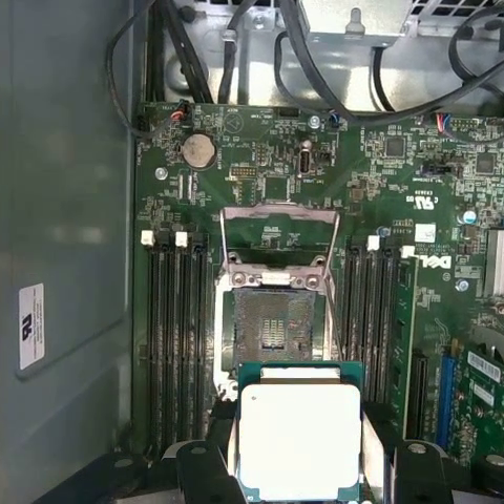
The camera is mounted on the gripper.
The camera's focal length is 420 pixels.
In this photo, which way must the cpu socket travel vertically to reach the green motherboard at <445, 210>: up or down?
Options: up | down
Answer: up
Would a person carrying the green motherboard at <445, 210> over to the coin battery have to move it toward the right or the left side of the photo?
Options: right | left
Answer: left
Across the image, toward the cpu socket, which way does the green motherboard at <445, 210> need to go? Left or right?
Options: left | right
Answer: left
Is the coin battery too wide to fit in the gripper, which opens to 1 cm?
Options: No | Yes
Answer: Yes
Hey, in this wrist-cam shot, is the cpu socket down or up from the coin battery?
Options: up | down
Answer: down
